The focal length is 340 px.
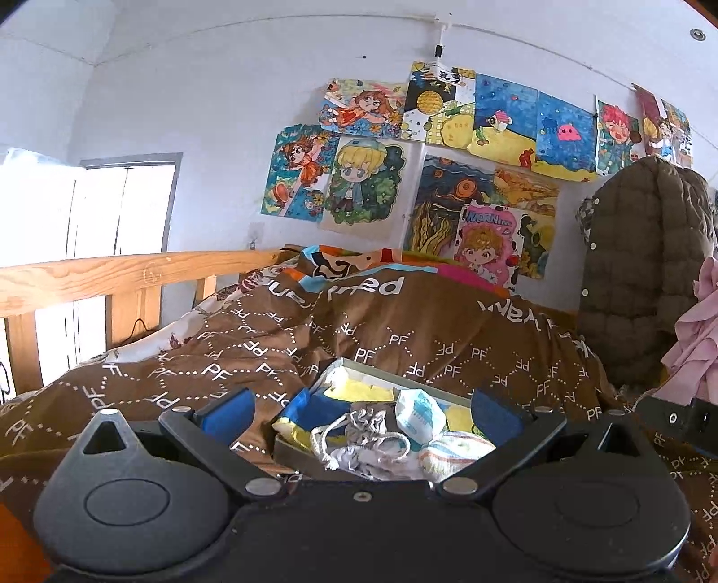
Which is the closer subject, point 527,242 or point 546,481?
point 546,481

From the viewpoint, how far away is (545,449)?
0.073 m

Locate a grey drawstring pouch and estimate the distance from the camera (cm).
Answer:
[365,433], 35.7 cm

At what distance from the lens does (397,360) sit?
60.0 cm

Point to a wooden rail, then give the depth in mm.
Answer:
[112, 278], 391 mm

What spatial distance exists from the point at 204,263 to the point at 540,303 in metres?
1.085

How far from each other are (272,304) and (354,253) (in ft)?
1.570

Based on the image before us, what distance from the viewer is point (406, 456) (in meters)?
0.325

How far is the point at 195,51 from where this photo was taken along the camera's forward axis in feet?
3.789

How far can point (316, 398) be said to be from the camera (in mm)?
450

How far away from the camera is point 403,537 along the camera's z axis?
47 millimetres

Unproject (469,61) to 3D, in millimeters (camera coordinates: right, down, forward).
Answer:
(418, -972, 1002)

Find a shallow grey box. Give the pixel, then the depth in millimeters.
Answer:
[287, 449], 333 millimeters

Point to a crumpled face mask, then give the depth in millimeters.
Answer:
[419,415], 386 millimeters

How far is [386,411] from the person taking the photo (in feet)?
1.290

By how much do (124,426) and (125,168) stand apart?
1921 millimetres

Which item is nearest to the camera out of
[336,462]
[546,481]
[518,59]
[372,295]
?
[546,481]

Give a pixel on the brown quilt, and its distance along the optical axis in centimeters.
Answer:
[404,341], 63.4 centimeters

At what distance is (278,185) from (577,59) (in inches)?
55.47

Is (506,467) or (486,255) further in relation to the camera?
(486,255)

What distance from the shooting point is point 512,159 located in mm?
1042

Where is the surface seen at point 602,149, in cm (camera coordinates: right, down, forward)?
(95.0, -63.6, 96.4)

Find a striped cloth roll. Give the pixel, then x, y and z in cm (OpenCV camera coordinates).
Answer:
(455, 451), at (10.5, 16.1, 34.7)
